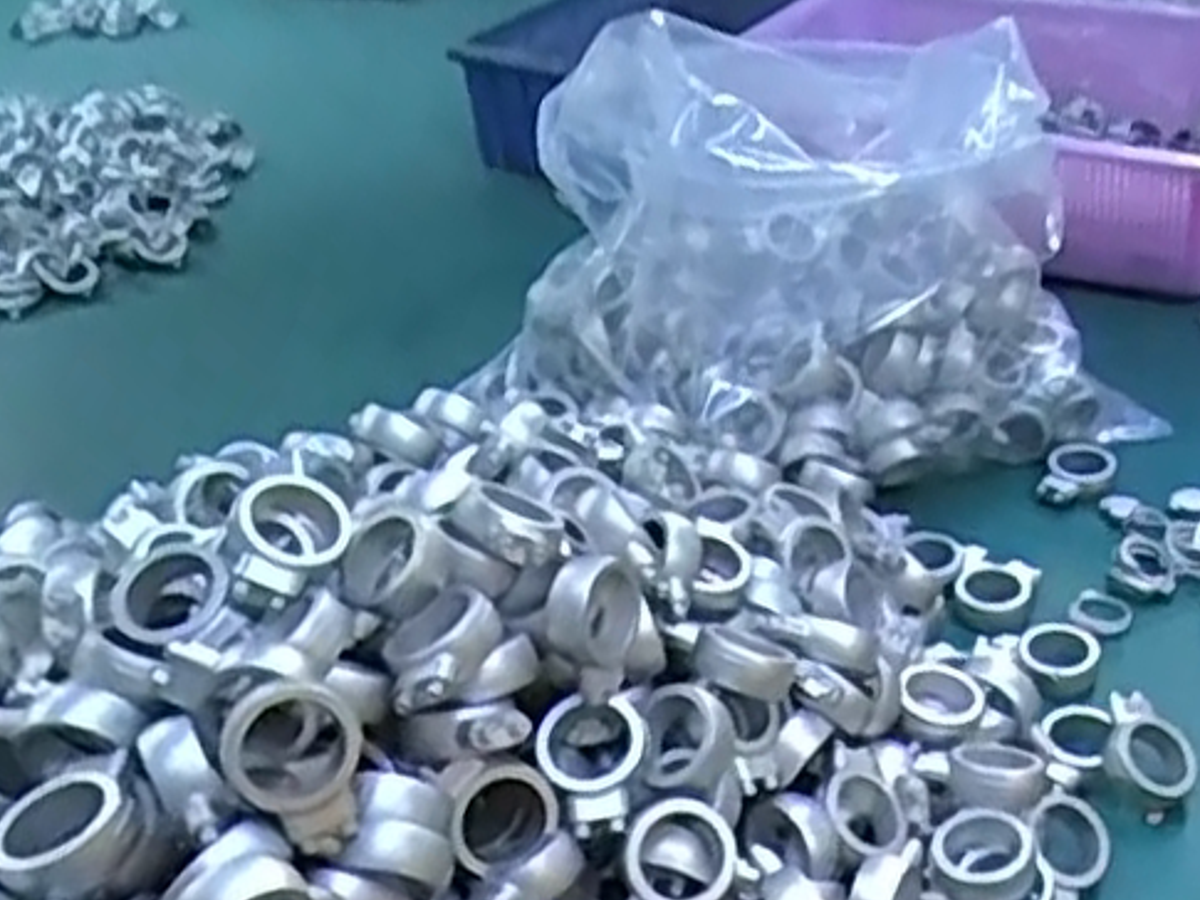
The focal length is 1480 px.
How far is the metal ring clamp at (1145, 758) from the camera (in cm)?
43.4
